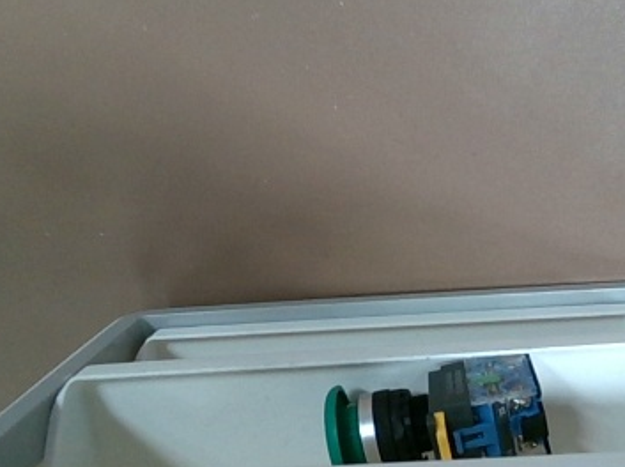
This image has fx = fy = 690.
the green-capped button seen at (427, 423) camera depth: 9.0 inches.
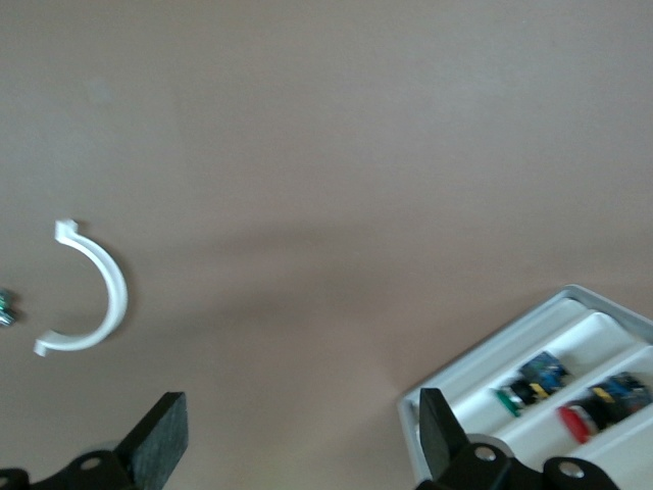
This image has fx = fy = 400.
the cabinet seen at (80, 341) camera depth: 21.3 inches.
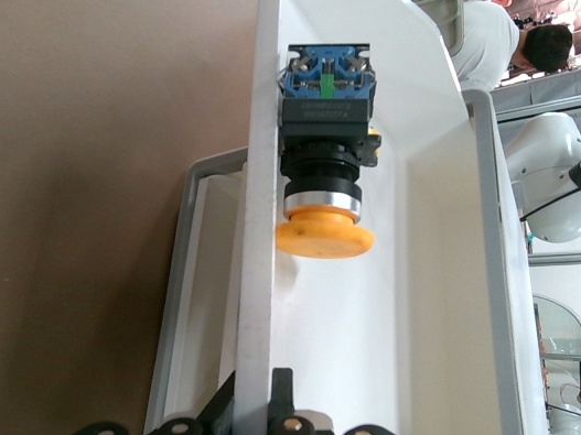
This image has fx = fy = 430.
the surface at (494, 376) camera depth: 9.7 inches.
